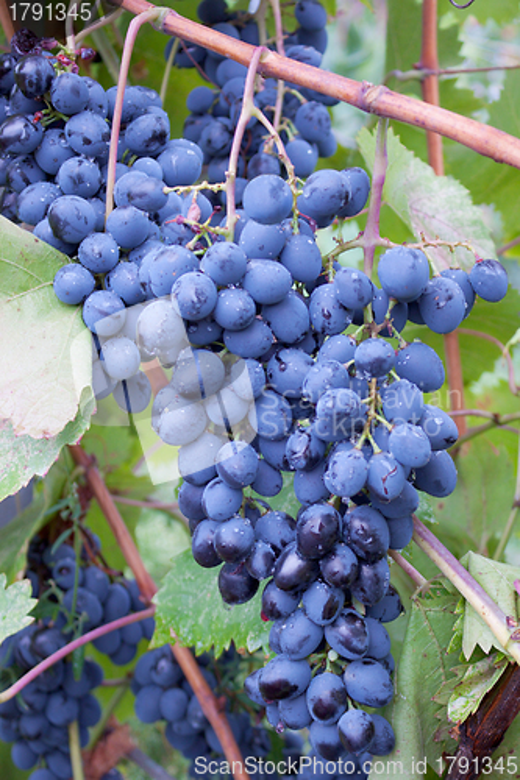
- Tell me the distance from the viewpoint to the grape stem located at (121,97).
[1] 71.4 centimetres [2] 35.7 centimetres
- 2
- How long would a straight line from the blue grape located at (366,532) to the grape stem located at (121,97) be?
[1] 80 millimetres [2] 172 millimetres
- 2
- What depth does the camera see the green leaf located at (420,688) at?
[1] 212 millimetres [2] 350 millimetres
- 2
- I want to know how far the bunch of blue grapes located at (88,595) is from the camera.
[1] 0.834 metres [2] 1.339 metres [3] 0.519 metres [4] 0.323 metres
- 3
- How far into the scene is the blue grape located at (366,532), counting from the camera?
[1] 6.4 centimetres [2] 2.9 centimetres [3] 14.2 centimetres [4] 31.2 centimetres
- 4
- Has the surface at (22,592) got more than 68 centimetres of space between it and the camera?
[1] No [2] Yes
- 1
